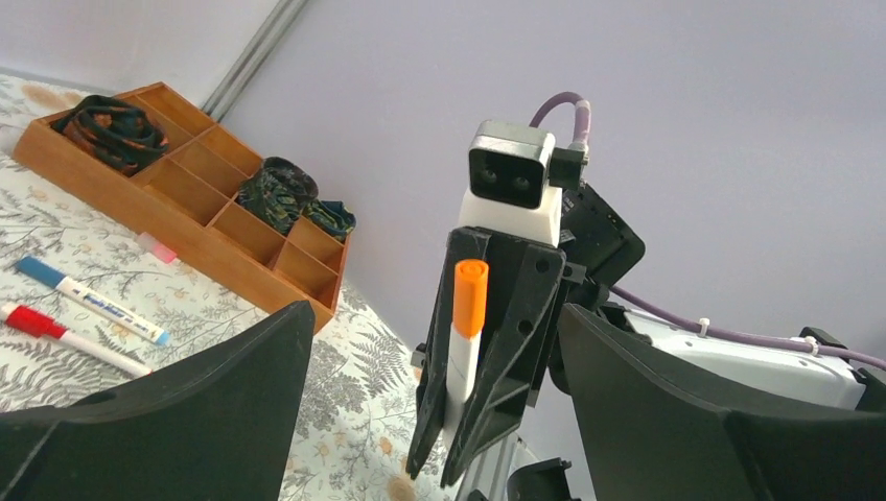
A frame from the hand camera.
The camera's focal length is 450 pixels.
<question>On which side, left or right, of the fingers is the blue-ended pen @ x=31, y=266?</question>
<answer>Left.</answer>
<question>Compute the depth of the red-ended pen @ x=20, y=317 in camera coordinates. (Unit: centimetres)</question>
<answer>32.1 cm.</answer>
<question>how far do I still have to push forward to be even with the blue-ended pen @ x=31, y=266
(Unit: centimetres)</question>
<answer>14.0 cm.</answer>
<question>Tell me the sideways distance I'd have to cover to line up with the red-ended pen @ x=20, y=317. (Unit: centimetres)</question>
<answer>30.5 cm left.</answer>
